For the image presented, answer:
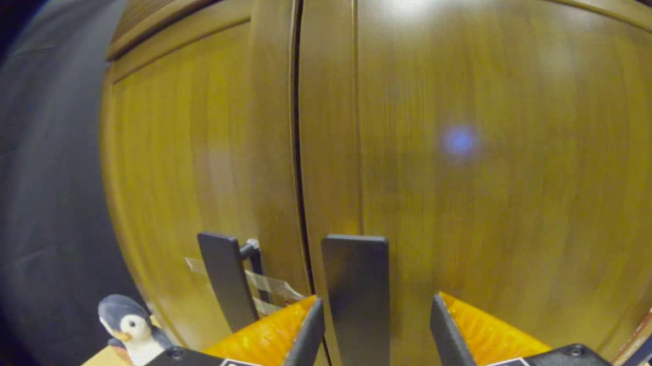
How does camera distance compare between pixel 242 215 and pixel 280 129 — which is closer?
pixel 280 129

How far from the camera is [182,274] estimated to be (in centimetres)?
23.0

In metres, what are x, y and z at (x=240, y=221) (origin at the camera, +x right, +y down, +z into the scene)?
(-0.061, 0.030, 0.180)

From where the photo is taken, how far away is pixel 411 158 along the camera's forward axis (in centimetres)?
12.8

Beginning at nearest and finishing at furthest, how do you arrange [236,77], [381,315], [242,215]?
[381,315] → [236,77] → [242,215]

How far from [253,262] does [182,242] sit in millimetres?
87

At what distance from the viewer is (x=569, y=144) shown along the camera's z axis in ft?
0.311

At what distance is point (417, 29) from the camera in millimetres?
113

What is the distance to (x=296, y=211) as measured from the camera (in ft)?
0.529

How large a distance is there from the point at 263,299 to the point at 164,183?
5.40 inches

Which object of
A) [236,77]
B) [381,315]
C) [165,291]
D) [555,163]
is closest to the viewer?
[555,163]

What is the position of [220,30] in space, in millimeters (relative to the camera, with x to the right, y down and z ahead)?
(-82, -124, 156)

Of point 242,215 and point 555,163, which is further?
point 242,215

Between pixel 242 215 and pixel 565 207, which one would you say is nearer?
pixel 565 207

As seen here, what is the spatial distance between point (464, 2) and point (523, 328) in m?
0.236

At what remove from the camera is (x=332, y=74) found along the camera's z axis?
13.4 cm

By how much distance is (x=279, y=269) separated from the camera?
177mm

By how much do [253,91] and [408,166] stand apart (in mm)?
106

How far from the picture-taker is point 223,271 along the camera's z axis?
5.94 inches

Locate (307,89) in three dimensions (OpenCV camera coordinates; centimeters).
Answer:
(-1.2, -5.9, 14.1)

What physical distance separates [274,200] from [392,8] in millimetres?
145

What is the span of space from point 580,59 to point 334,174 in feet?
0.528

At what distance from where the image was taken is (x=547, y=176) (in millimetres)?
103
